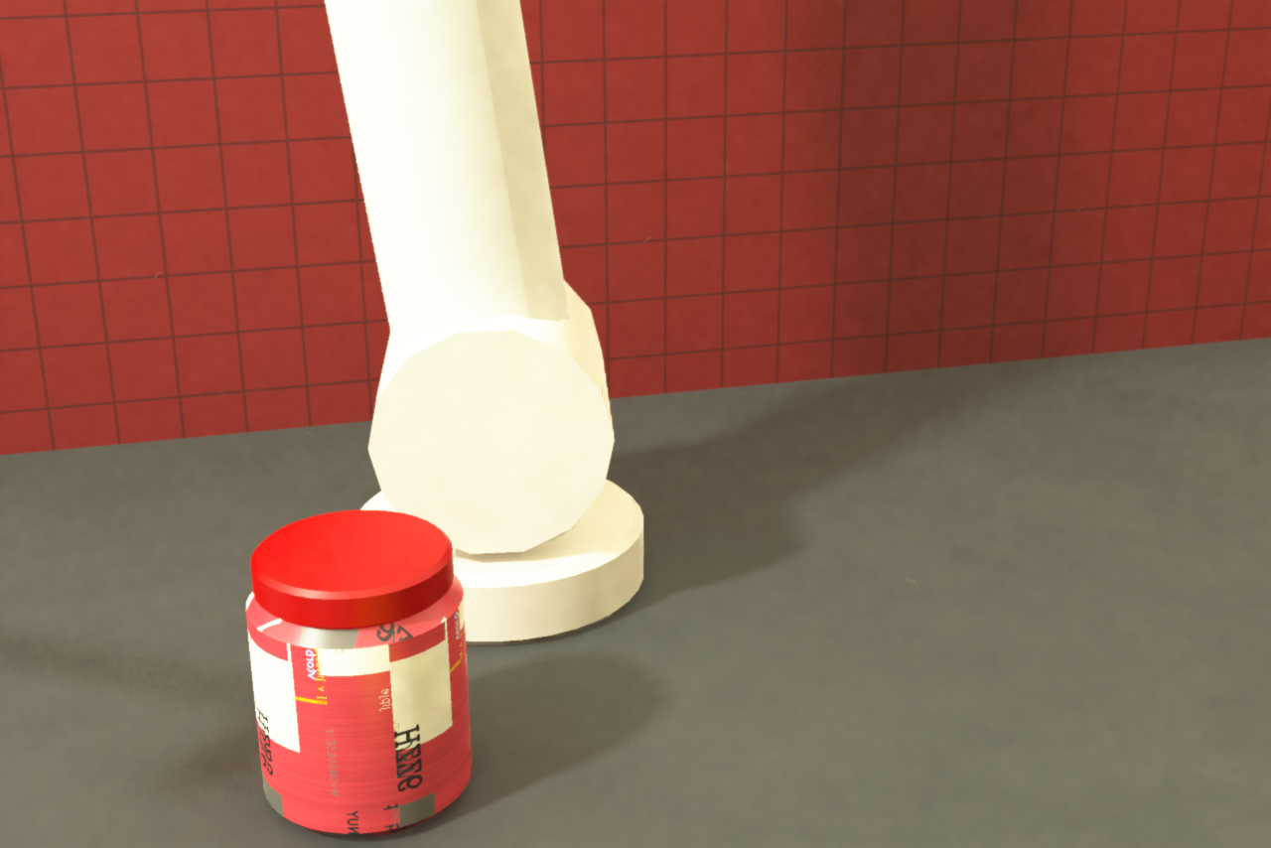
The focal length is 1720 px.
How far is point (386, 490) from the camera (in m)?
0.75
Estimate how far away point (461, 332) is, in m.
0.73
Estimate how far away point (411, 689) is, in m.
0.62
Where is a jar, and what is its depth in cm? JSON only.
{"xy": [359, 672], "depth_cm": 60.6}
